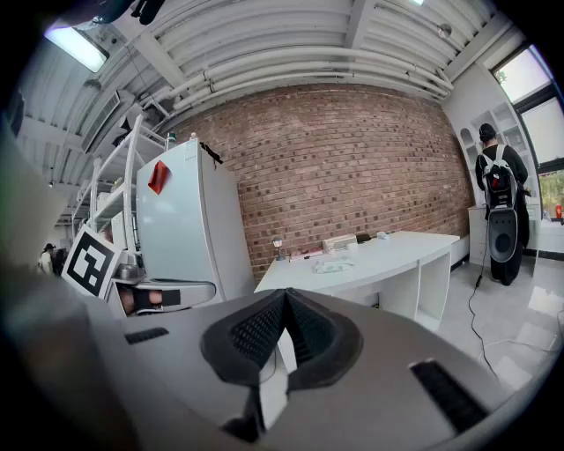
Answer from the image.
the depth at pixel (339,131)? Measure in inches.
Approximately 42.4 inches.

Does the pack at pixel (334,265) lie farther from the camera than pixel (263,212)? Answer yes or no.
No.

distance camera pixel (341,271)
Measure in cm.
Approximately 58.0 centimetres.

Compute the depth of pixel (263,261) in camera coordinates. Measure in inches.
Approximately 44.3 inches.

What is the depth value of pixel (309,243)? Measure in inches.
Approximately 43.4 inches.

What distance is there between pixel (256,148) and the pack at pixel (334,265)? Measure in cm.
Approximately 115.2 centimetres.

